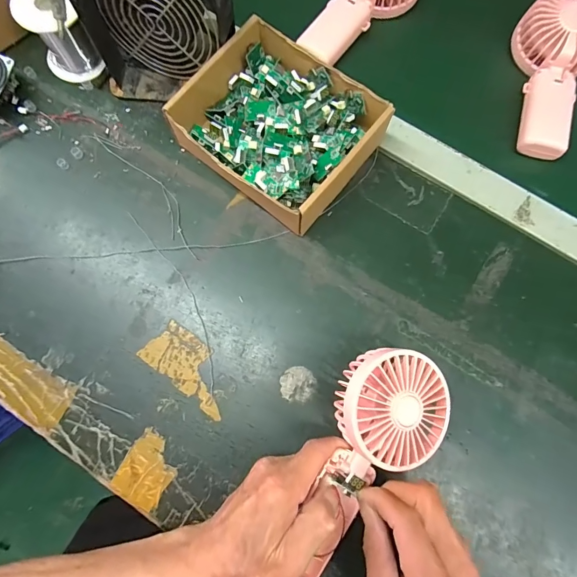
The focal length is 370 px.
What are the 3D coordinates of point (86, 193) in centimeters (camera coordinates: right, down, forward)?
(-20.1, -9.5, 37.2)

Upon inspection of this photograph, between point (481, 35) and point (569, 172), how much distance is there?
7.38 inches

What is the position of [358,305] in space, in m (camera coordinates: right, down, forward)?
(0.066, 0.016, 0.350)

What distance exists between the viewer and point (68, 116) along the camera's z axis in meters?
0.389

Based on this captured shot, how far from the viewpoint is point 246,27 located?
1.154 ft

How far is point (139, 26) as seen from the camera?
1.145 ft

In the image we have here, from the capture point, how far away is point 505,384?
0.334 meters

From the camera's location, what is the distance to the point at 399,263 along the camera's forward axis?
14.14 inches

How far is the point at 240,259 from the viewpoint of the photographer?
0.357m

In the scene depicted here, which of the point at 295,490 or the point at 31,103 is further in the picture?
the point at 31,103

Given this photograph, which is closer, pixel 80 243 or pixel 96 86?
pixel 80 243

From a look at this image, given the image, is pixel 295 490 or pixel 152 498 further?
pixel 152 498

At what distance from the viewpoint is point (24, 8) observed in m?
0.344

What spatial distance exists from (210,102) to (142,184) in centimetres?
10.6

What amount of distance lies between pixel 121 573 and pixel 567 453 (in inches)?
14.40

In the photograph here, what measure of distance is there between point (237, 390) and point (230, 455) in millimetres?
54

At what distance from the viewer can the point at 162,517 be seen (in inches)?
12.09

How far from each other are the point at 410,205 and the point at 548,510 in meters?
0.293

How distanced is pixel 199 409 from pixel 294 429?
8.5 centimetres

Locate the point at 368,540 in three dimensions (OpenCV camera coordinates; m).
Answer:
(0.056, 0.178, 0.260)

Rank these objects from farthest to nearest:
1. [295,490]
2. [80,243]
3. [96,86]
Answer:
[96,86]
[80,243]
[295,490]

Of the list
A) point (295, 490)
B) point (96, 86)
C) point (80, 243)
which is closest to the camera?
point (295, 490)

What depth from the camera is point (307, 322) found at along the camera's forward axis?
13.61 inches
